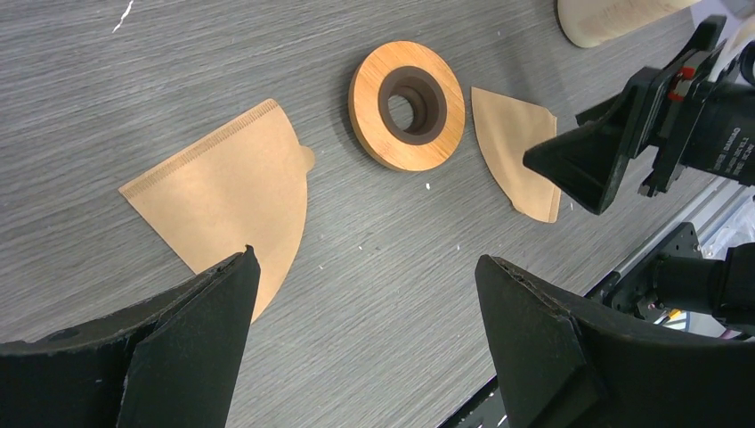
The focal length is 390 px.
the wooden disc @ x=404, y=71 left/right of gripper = right
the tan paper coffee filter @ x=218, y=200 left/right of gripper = left
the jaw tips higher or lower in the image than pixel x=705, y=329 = higher
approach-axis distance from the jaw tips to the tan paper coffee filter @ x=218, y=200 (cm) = 8.9
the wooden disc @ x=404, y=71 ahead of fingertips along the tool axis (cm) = 18.9
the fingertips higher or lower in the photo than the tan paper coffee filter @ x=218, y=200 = lower
